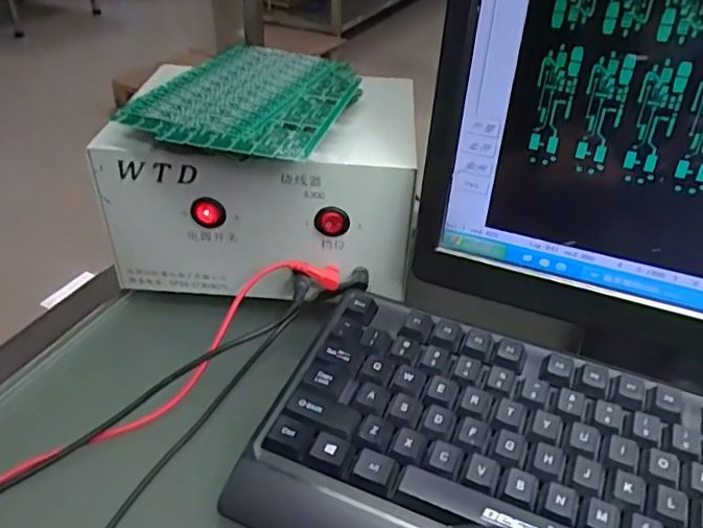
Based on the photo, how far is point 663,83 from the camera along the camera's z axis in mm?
280

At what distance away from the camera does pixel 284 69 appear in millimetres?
425

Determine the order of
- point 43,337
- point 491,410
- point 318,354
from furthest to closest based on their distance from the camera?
point 43,337
point 318,354
point 491,410

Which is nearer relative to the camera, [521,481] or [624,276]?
[521,481]

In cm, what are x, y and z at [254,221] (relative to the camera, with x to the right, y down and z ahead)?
(-6.3, -2.8, 39.3)

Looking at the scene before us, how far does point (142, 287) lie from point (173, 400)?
0.107 m

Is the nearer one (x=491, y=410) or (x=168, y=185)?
(x=491, y=410)

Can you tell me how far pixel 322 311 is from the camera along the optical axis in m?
0.387

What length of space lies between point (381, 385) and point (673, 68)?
213 mm

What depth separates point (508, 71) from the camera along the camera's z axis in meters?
0.305

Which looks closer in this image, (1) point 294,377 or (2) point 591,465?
(2) point 591,465

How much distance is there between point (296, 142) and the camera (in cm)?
33.2

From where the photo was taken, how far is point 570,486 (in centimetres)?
28.9

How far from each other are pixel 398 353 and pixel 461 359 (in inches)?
1.42

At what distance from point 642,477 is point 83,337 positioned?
350 millimetres

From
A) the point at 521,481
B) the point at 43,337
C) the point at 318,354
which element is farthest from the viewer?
the point at 43,337

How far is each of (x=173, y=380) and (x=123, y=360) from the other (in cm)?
9.2

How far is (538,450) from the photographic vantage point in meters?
0.303

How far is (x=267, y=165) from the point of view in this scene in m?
0.359

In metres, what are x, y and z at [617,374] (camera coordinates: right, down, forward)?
(0.149, 0.062, 0.335)

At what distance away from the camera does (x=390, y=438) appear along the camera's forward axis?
0.310 metres

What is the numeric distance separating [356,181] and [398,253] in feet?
0.198

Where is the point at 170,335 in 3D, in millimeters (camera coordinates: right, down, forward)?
(-134, 52, 447)
